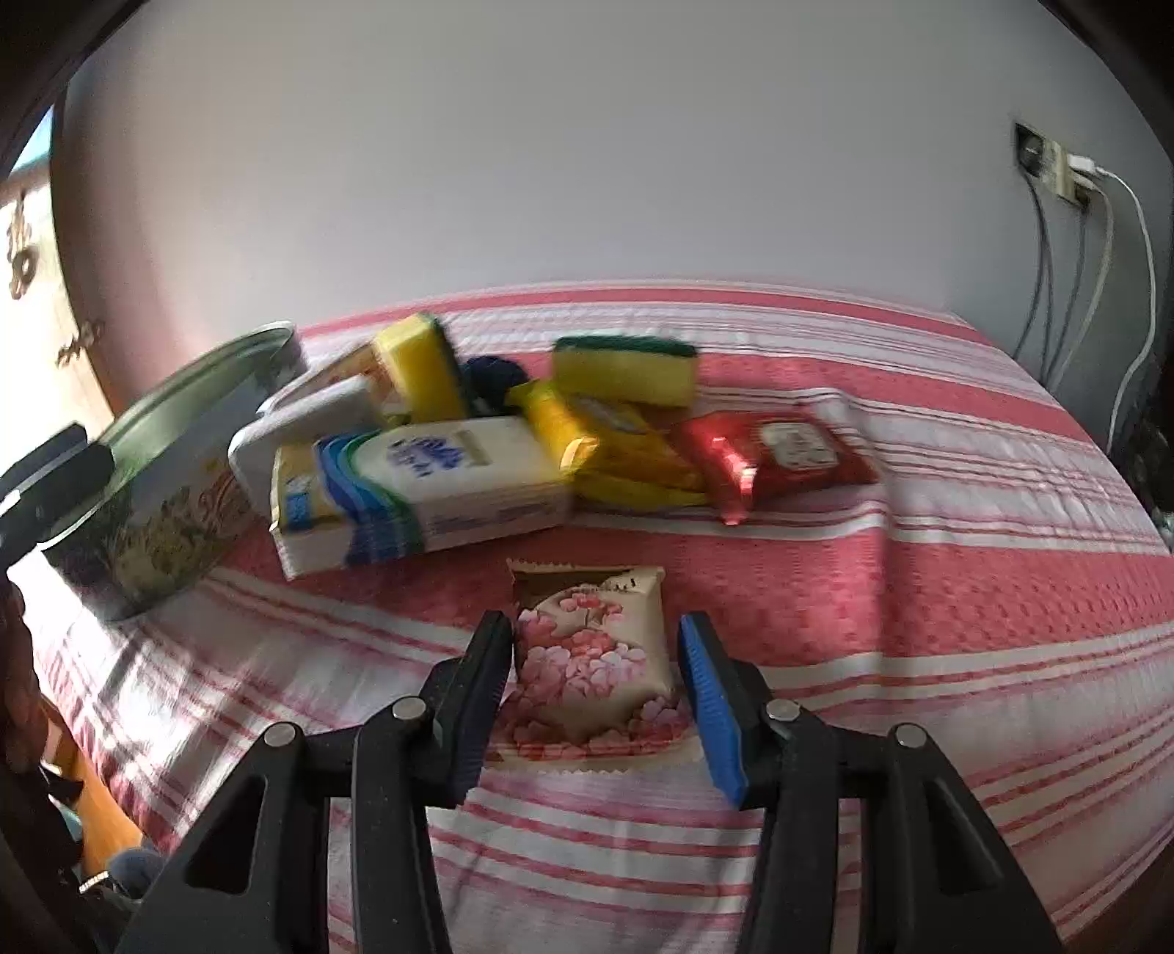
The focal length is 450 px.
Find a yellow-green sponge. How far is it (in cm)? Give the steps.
Position in the image: (637, 369)
Endpoints: (553, 358), (696, 375)
Size in the image = sqrt((696 - 553)^2 + (375 - 358)^2) = 144 px
Real size ≈ 6.5 cm
Depth = focal length * real size / size in the image = 450 * 6.5 / 144 = 20.3 cm
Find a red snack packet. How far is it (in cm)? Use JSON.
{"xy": [752, 459], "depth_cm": 14.3}
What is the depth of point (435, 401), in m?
0.180
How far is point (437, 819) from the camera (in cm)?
8.6
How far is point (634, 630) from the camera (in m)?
0.099
